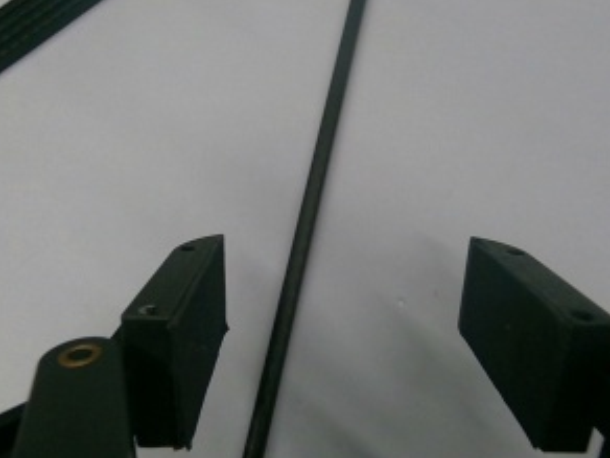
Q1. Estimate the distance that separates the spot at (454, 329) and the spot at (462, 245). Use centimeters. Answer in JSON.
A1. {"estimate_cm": 2.5}

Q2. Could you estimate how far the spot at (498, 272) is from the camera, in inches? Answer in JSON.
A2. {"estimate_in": 3.4}

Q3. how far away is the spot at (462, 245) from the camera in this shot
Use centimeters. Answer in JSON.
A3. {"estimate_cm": 13.2}

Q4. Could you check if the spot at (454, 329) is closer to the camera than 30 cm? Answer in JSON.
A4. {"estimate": true}

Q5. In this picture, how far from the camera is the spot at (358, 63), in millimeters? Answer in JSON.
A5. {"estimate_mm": 164}

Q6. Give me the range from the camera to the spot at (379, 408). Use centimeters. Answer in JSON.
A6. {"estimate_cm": 11.3}

